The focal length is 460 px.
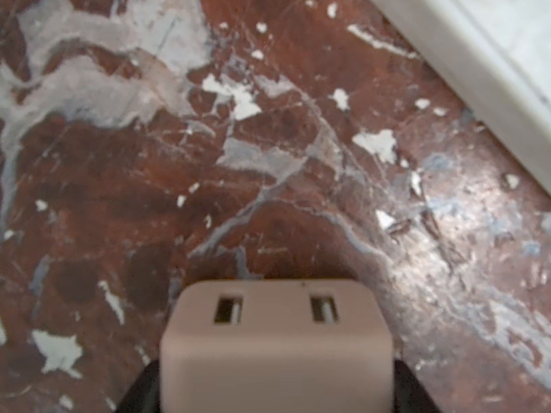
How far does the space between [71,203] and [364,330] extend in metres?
0.06

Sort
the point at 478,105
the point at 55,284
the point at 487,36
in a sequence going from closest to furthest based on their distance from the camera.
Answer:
the point at 487,36, the point at 478,105, the point at 55,284

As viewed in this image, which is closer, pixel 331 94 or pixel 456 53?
pixel 456 53

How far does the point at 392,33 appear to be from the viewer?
0.09 meters

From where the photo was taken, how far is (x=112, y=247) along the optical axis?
102mm

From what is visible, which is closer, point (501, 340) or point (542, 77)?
point (542, 77)

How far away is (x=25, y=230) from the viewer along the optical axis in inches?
4.00

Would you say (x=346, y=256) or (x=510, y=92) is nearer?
(x=510, y=92)

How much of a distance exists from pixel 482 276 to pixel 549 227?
1.7 centimetres

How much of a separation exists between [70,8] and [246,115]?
0.136 feet

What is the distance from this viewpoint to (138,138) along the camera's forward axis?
0.316 ft

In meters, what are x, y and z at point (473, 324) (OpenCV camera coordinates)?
(0.044, 0.023, 0.107)

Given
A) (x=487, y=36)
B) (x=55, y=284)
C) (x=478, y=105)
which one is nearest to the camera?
(x=487, y=36)

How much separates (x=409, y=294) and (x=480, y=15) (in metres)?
0.06

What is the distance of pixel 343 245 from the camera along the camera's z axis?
102 millimetres

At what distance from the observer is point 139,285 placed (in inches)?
4.13

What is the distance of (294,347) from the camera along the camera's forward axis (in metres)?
0.08

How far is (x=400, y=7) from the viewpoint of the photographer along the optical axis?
74 mm

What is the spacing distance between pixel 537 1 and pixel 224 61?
57 millimetres

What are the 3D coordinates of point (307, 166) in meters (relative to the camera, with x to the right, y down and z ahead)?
(0.007, -0.009, 0.098)

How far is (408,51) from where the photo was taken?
91 mm

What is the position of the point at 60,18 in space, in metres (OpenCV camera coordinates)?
(-0.044, -0.036, 0.090)

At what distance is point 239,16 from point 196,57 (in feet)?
0.04
